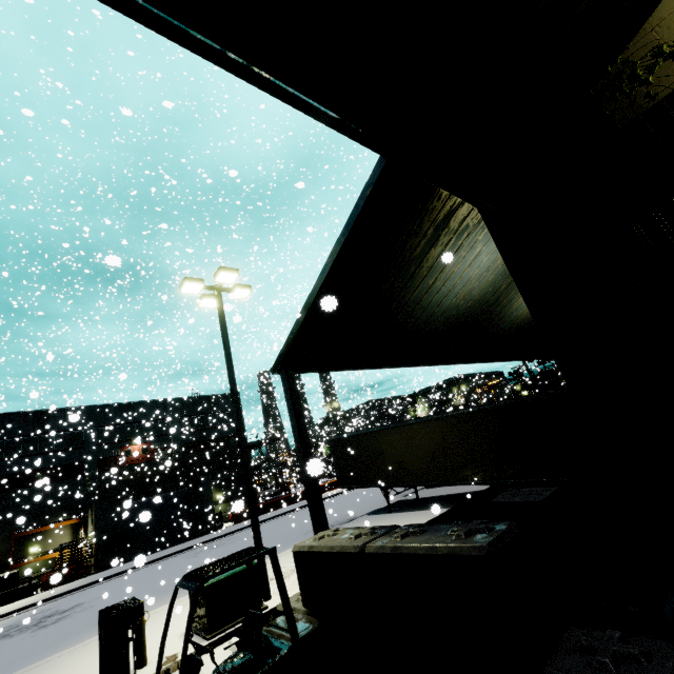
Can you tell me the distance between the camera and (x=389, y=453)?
16.2m

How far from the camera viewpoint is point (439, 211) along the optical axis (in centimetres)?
712

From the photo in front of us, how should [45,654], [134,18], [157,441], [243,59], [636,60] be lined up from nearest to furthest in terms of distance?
[134,18]
[243,59]
[636,60]
[45,654]
[157,441]

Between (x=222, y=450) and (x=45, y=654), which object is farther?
(x=222, y=450)

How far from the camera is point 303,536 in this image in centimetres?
1797

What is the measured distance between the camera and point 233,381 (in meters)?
11.0

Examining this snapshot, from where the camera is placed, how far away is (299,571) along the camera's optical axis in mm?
5840

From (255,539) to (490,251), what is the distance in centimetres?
1028

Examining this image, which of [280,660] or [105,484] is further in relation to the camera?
[105,484]

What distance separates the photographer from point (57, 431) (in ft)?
108

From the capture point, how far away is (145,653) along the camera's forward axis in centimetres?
723

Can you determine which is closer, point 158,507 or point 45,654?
point 45,654

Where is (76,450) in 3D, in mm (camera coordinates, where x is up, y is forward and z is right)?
(-11180, 33281, -25741)

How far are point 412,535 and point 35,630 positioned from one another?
19291 mm

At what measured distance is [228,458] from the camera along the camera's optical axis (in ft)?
136

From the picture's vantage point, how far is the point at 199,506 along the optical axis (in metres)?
30.6

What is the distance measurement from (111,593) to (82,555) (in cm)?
1416

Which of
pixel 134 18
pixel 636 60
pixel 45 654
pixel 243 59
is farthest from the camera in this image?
pixel 45 654

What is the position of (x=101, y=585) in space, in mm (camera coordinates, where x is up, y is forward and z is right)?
(-15305, 20797, -14525)

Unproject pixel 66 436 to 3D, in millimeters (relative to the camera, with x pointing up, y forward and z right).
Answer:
(-9865, 33406, -26777)

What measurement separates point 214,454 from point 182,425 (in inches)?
200

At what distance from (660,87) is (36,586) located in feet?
118

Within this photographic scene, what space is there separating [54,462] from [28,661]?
1090 inches
